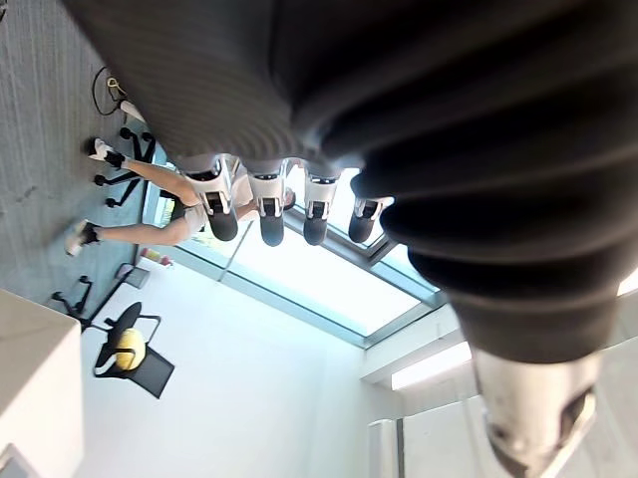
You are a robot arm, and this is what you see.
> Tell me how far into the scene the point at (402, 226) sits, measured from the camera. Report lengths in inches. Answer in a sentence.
In this image, the depth of the point at (402, 226) is roughly 3.0 in.
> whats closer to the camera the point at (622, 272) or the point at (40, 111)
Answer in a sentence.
Depth-wise, of the point at (622, 272) and the point at (40, 111), the nearer is the point at (622, 272).
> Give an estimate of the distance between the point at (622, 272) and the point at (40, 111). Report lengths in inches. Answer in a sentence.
A string stretched from the point at (622, 272) to the point at (40, 111) would measure 70.9 in.
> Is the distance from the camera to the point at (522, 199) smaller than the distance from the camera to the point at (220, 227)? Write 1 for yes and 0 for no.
1
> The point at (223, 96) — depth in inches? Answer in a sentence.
Measured from the camera, the point at (223, 96) is 2.6 in away.
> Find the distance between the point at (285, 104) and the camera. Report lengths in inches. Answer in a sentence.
Along the camera's viewing axis, the point at (285, 104) is 2.6 in out.
